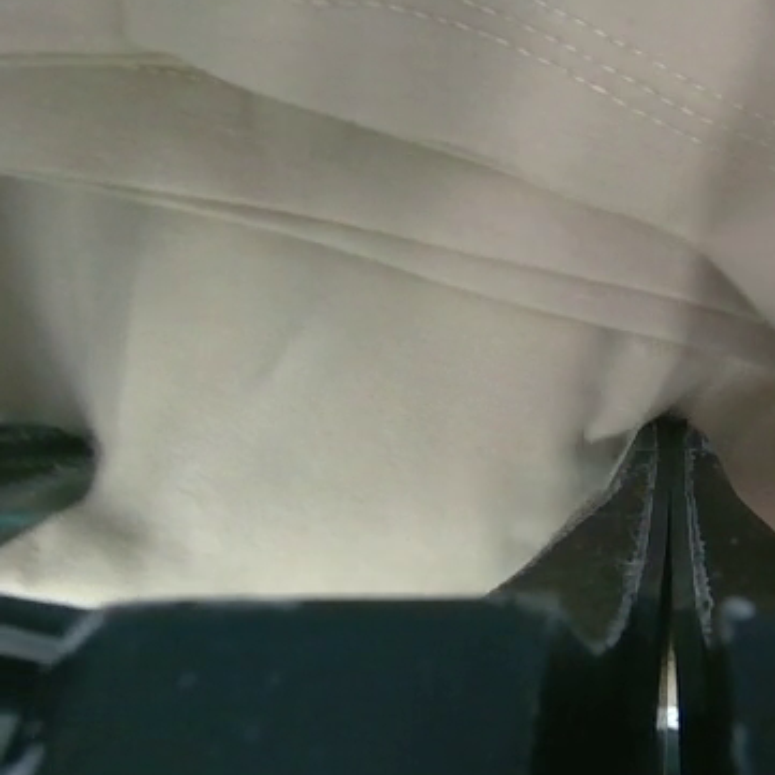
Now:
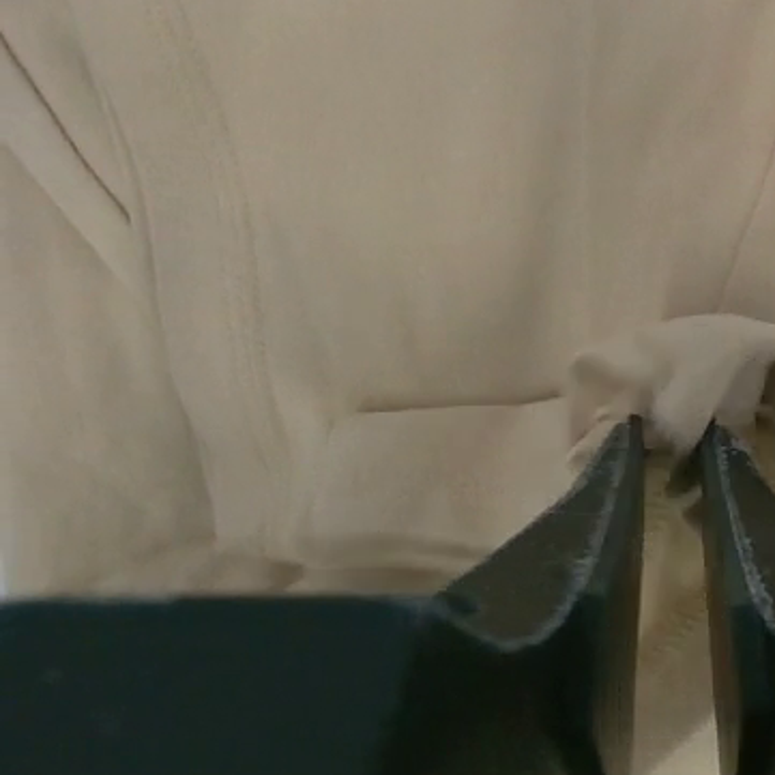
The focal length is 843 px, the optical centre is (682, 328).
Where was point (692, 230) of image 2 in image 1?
out of view
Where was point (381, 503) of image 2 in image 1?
out of view
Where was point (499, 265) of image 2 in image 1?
out of view
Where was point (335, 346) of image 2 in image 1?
out of view
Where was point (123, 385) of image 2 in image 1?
out of view
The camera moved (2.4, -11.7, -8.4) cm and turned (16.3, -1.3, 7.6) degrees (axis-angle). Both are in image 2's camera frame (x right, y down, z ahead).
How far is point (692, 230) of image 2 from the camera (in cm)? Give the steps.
Match in image 1: out of view, so can't triangulate
Estimated depth ≈ 20.3 cm
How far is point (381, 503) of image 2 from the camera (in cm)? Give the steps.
Match in image 1: out of view, so can't triangulate
Estimated depth ≈ 19.9 cm
